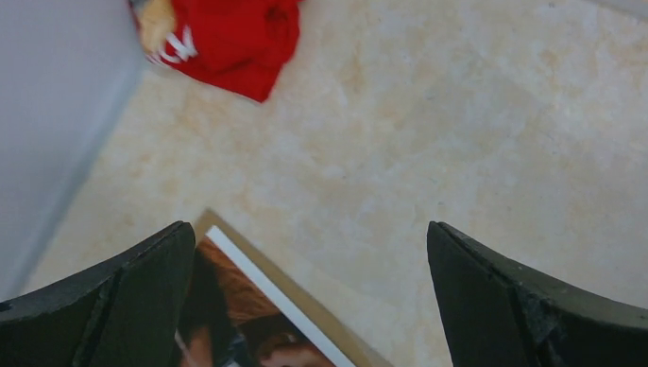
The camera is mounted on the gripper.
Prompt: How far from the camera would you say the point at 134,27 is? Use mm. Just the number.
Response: 524

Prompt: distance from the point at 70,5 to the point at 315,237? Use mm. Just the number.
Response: 377

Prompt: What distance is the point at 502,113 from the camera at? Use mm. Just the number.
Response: 439

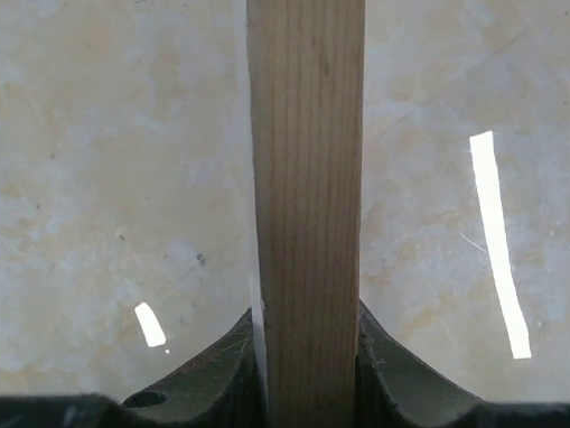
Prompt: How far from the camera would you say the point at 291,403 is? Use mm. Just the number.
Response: 88

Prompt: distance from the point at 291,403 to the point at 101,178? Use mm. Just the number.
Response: 203

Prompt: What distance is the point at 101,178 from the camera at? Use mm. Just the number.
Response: 259

